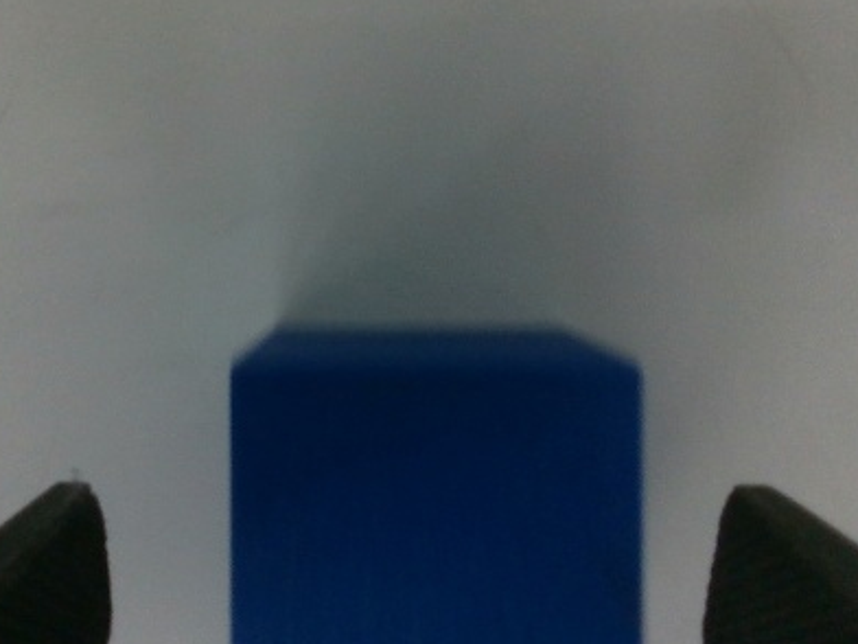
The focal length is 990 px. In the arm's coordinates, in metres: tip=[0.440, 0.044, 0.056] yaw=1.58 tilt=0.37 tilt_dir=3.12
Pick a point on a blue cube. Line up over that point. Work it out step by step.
Blue cube: at (434, 511)
Spot straight below the gripper: (398, 574)
Error right in the picture ≈ 0.004 m
Error up in the picture ≈ 0.009 m
Picture right, in the arm's axes = (cos(yaw), sin(yaw)) = (cos(1.58), sin(1.58)) = (-0.009, 1.000)
Picture up, in the arm's axes = (-sin(yaw), cos(yaw)) = (-1.000, -0.009)
Move = error right × picture right + error up × picture up = 0.004 × (-0.009, 1.000) + 0.009 × (-1.000, -0.009) = (-0.009, 0.004) m
New position = tip + move = (0.440, 0.044) + (-0.009, 0.004) = (0.431, 0.048) m
Distance to move = √((-0.009)² + 0.004²) = 0.010 m
Lined up to begin with (within 0.02 m)? 0.010 < 0.02, so yes
